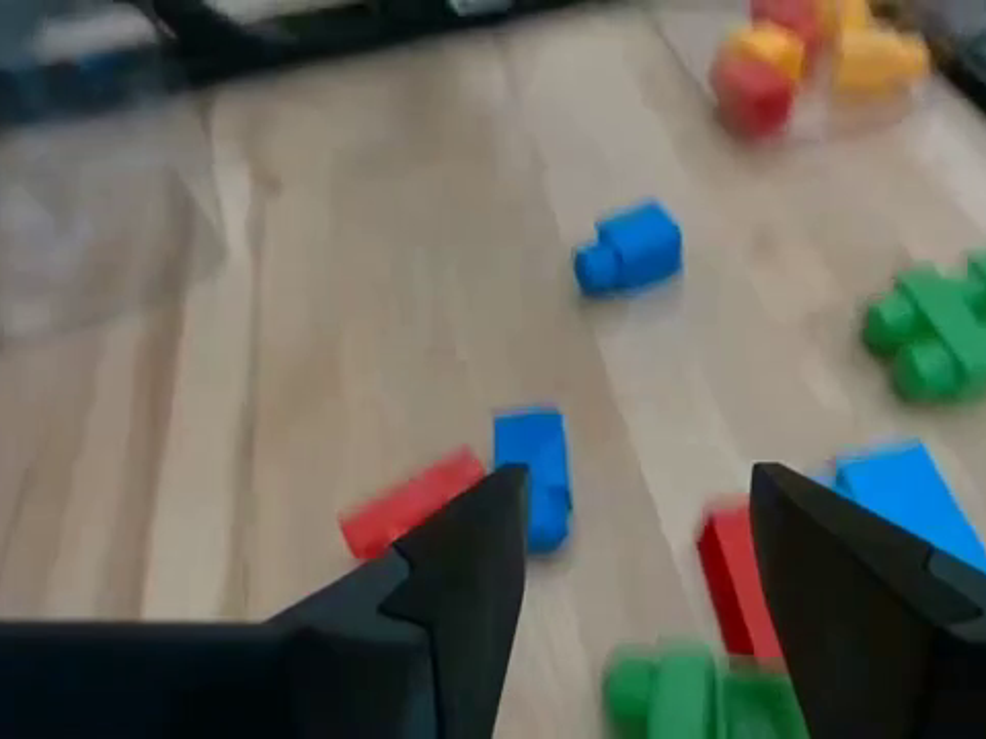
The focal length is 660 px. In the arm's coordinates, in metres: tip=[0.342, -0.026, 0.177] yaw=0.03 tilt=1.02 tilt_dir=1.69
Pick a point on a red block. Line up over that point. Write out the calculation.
Red block: pixel (389, 516)
Going straight down, the gripper lands at: (668, 694)
Error right in the picture ~ -0.112 m
Error up in the picture ~ 0.070 m
Picture right, in the arm's axes = (cos(yaw), sin(yaw)) = (cos(0.03), sin(0.03)) = (1.000, 0.030)
Picture up, in the arm's axes = (-sin(yaw), cos(yaw)) = (-0.030, 1.000)
Move = error right * picture right + error up * picture up = -0.112 * (1.000, 0.030) + 0.070 * (-0.030, 1.000) = (-0.114, 0.067) m
Target = tip + move = (0.342, -0.026) + (-0.114, 0.067) = (0.228, 0.041) m
Length of the move = sqrt((-0.114)**2 + 0.067**2) = 0.132 m
Lined up before moving (within 0.02 m)? 0.132 >= 0.02, so no
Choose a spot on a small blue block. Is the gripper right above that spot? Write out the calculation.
Small blue block: pixel (528, 430)
Going straight down, the gripper lands at: (668, 694)
Error right in the picture ~ -0.054 m
Error up in the picture ~ 0.110 m
Picture right, in the arm's axes = (cos(yaw), sin(yaw)) = (cos(0.03), sin(0.03)) = (1.000, 0.030)
Picture up, in the arm's axes = (-sin(yaw), cos(yaw)) = (-0.030, 1.000)
Move = error right * picture right + error up * picture up = -0.054 * (1.000, 0.030) + 0.110 * (-0.030, 1.000) = (-0.057, 0.108) m
Target = tip + move = (0.342, -0.026) + (-0.057, 0.108) = (0.285, 0.082) m
Length of the move = sqrt((-0.057)**2 + 0.108**2) = 0.122 m
Lined up (within 0.02 m)? 0.122 >= 0.02, so no
